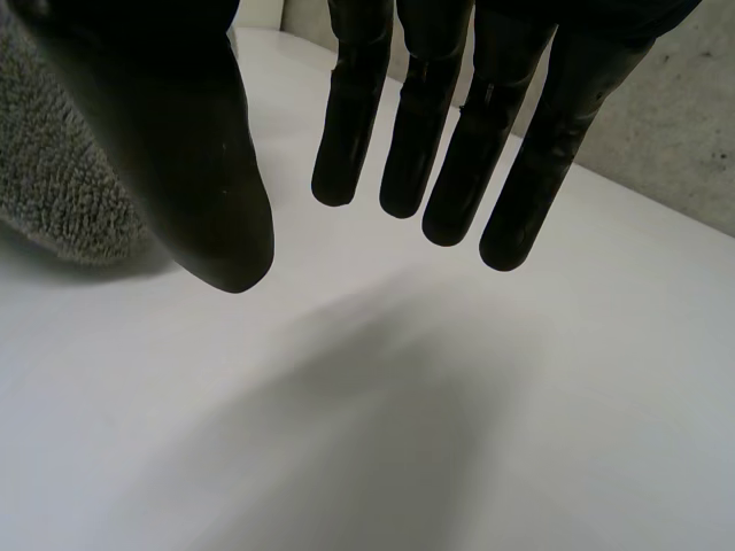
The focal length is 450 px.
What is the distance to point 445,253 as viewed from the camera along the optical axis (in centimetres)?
32.9

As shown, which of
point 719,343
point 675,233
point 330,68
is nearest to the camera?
point 719,343

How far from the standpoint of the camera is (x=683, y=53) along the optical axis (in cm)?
52.6

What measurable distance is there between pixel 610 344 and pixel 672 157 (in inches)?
15.98

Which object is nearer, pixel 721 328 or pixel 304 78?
pixel 721 328

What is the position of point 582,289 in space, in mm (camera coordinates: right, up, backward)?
(164, -14, -337)

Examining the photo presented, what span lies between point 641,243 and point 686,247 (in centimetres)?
7.2

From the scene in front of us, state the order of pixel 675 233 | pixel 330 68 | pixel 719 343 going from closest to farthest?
pixel 719 343 → pixel 675 233 → pixel 330 68

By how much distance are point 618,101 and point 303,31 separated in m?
0.592

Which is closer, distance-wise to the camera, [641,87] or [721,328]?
[721,328]

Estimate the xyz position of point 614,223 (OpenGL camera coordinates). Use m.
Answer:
(0.266, 0.051, -0.475)

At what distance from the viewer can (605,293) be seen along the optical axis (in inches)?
13.45

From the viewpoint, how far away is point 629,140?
1.925 feet

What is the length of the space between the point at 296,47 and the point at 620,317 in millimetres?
710

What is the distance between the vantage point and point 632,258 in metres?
0.409

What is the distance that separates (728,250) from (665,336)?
28.1 cm

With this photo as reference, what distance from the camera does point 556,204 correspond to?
476mm

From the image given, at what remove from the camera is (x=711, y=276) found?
0.423 m

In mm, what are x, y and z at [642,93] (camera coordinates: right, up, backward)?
(350, 224, -563)

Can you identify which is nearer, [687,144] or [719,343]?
[719,343]

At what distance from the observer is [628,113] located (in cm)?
57.8

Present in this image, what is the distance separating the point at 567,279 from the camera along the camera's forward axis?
346 millimetres

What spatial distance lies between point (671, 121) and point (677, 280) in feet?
0.886
